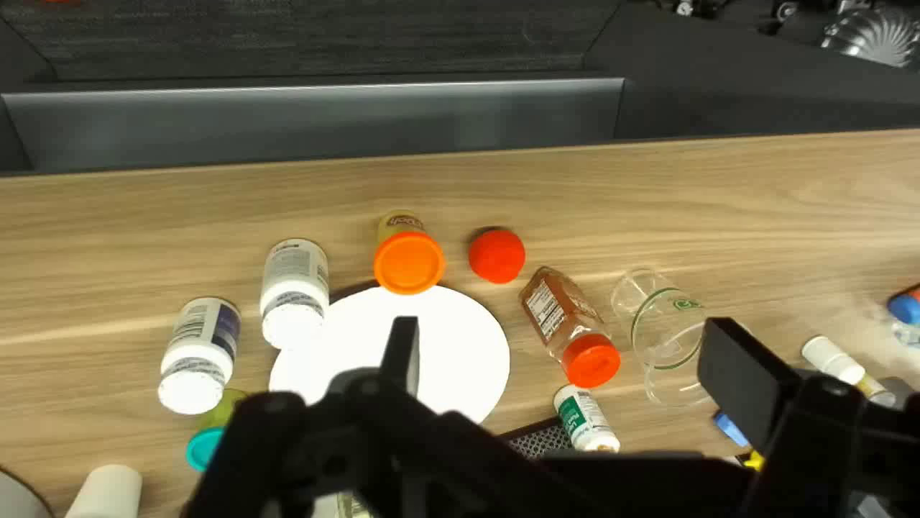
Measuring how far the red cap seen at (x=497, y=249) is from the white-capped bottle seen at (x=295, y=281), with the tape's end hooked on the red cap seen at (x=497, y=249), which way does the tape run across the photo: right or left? Left
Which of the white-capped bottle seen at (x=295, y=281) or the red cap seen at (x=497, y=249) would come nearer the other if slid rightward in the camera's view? The white-capped bottle
